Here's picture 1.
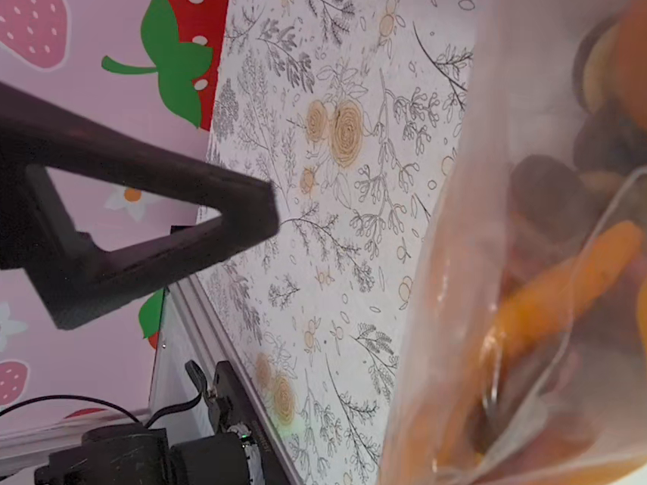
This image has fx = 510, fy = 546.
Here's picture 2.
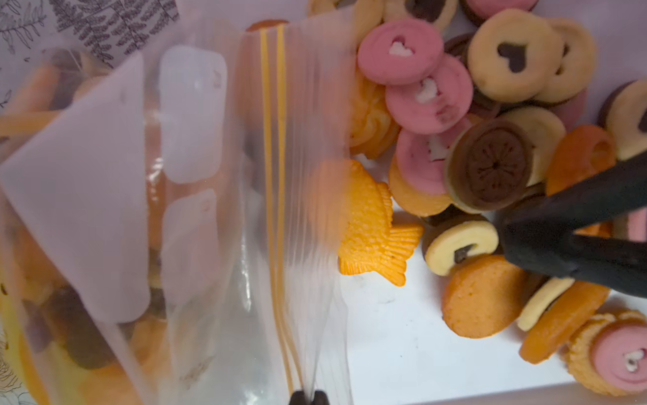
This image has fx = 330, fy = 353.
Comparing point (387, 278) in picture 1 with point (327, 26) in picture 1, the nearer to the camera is point (387, 278) in picture 1.
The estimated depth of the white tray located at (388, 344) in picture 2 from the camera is 17 cm.
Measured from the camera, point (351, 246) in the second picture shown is 15 cm away.
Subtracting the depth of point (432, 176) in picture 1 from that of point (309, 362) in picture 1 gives 11 cm.
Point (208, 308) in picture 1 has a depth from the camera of 56 cm.
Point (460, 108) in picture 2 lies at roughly 13 cm from the camera.
